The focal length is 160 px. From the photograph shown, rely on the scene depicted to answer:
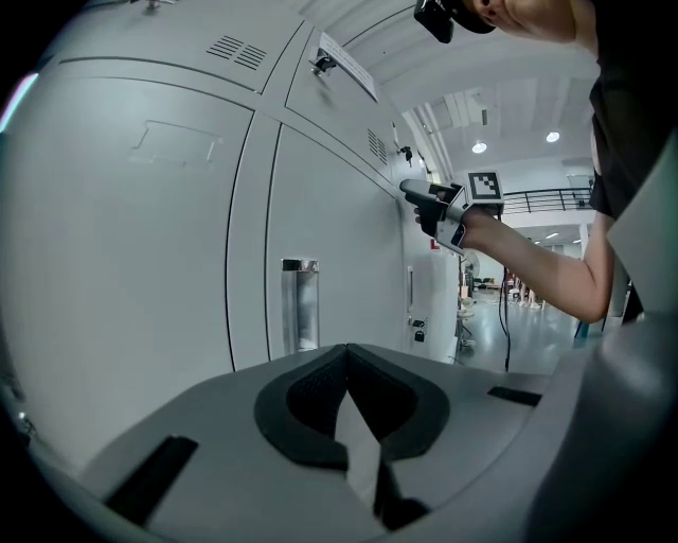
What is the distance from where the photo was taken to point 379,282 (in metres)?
0.258

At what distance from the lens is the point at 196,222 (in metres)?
0.087

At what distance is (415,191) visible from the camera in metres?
0.275

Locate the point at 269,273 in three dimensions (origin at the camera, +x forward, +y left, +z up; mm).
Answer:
(128, 60, -3)

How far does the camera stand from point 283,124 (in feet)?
0.436

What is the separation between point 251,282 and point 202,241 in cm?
4.8

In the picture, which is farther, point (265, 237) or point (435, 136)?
point (435, 136)

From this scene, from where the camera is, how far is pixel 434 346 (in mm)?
555

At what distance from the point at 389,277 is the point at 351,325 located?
0.124 m

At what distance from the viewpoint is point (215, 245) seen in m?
0.097

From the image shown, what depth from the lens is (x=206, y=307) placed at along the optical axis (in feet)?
0.298

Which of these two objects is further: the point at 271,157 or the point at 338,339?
the point at 338,339

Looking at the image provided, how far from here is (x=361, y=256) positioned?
0.733 feet

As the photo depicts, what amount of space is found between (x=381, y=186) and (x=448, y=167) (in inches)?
242.00

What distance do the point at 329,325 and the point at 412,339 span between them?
29.9cm

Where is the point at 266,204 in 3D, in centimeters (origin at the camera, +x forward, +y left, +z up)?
(12.6, 6.5, 5.6)

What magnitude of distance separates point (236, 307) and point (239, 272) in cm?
2.7

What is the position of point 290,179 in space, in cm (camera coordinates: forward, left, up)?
(14.3, 5.0, 8.9)

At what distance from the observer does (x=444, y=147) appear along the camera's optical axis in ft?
11.479

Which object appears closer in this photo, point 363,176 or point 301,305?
point 301,305

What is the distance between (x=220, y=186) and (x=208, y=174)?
1.4 centimetres

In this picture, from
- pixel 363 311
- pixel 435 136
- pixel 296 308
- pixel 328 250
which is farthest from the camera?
pixel 435 136

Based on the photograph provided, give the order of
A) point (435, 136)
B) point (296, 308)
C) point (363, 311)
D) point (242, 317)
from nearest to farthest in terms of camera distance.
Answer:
point (242, 317)
point (296, 308)
point (363, 311)
point (435, 136)
